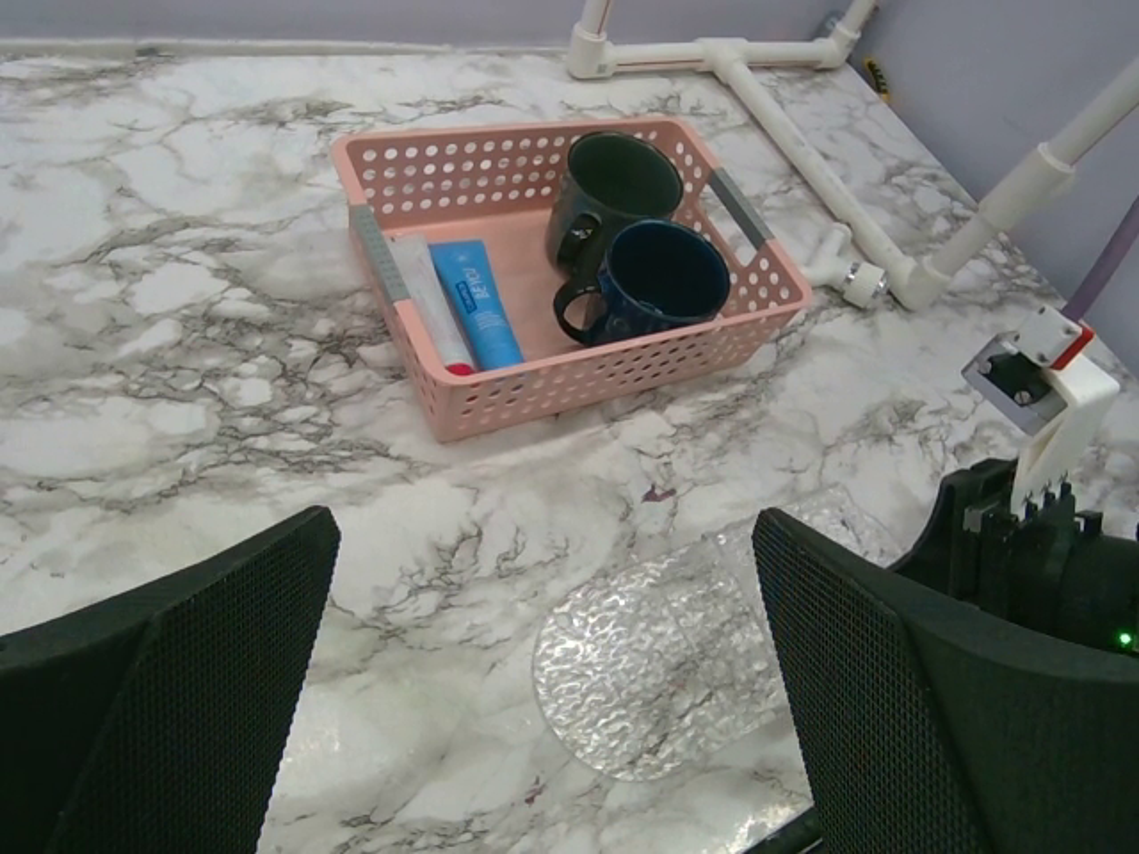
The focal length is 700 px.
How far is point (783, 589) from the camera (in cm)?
12.8
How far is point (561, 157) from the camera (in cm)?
55.4
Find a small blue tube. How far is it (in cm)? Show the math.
Location: (460, 262)
Opposite edges: (453, 311), (497, 296)
Span in the image = sqrt((497 - 453)^2 + (311 - 296)^2) = 46 px
Real span ≈ 3.3 cm
Distance = focal length * real span / span in the image = 700 * 3.3 / 46 = 50.2 cm
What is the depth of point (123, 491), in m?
0.39
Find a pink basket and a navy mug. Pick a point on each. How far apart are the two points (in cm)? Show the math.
Pink basket: pixel (460, 182), depth ≈ 52.9 cm
Navy mug: pixel (662, 280), depth ≈ 52.0 cm
Difference in the image plane ≈ 17.1 cm
Depth difference = 52.9 - 52.0 = 0.9 cm
Straight-line distance = sqrt(difference in the image plane^2 + depth difference^2) = sqrt(17.1^2 + 0.9^2) = 17.1 cm
